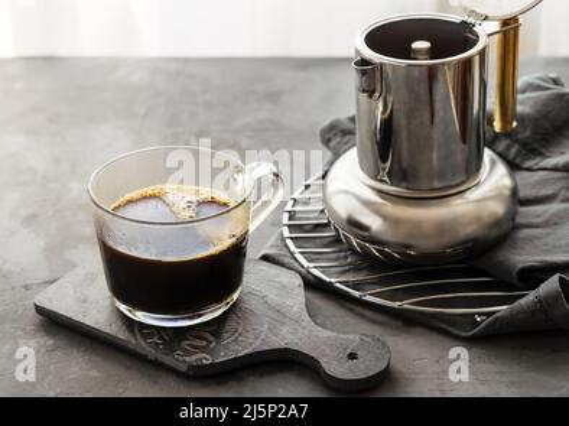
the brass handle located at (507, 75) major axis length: 6 cm
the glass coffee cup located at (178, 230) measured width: 10 cm
